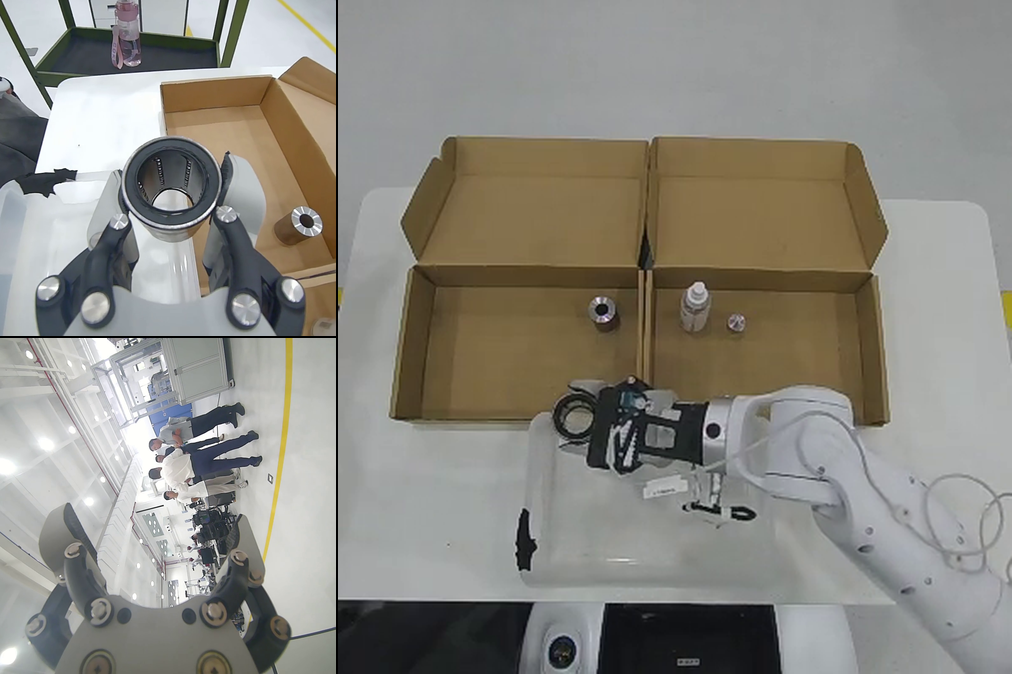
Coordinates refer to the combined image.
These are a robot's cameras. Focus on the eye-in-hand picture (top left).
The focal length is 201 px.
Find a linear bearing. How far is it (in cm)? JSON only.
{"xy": [169, 228], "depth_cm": 9.8}
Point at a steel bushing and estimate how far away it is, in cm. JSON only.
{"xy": [298, 226], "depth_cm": 23.7}
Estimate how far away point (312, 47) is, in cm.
175.0
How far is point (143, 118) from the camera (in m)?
0.397
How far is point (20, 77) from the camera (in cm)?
134.6
